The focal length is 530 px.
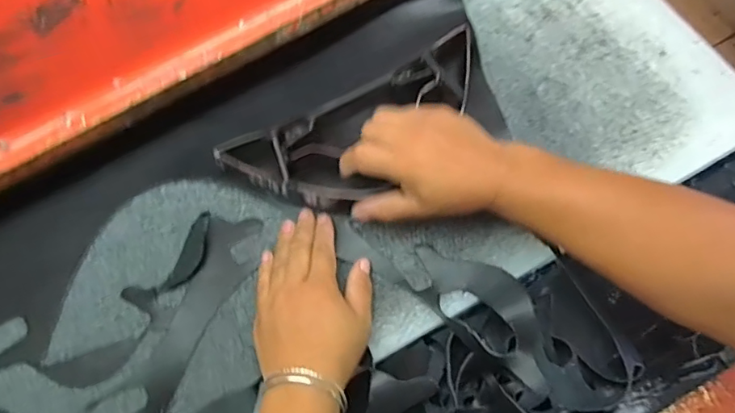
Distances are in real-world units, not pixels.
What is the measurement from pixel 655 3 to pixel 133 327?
1.953 feet

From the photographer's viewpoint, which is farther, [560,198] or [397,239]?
[397,239]

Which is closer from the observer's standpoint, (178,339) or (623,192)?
(623,192)

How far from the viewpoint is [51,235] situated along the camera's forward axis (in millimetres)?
530

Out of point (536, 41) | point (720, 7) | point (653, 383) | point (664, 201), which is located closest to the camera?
point (664, 201)

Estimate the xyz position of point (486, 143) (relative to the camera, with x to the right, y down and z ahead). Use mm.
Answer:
(95, -50, 419)

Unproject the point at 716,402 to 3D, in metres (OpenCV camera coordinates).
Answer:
(0.285, 0.160, 0.431)

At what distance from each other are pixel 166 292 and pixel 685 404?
1.473 feet

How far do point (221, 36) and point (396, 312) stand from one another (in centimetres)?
29.1

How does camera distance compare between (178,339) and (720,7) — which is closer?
(178,339)

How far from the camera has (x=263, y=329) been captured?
0.426 m

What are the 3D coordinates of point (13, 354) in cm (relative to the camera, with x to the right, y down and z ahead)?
(-31.0, 13.0, 46.2)

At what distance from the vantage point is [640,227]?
0.362 meters

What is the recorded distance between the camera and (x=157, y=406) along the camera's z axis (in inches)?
17.27

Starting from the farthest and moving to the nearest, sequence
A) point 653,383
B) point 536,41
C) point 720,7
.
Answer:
point 720,7 > point 536,41 > point 653,383

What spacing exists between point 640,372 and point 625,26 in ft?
1.107

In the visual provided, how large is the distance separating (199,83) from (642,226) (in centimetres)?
38.5

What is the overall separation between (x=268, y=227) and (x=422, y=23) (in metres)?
0.270

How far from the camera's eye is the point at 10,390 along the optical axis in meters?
0.450

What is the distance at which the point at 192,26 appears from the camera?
45.6cm

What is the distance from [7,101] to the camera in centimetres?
42.4

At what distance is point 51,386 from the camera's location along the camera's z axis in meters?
0.446

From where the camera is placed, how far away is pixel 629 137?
0.494m
